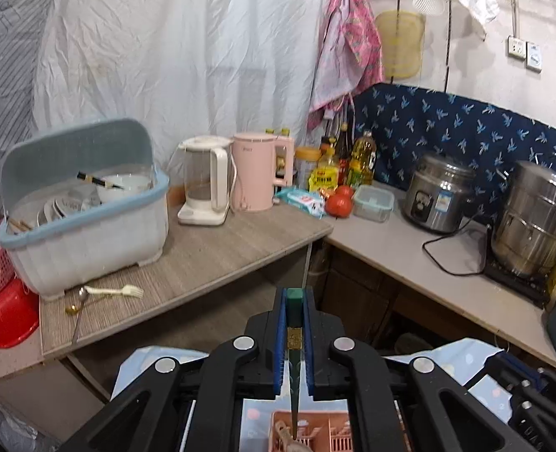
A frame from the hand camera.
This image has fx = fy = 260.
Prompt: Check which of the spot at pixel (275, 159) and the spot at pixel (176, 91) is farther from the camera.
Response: the spot at pixel (275, 159)

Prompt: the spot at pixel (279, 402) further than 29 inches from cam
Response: no

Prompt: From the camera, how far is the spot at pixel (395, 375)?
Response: 2.4 inches

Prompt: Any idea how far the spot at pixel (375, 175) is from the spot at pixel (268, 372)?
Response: 53.6 inches

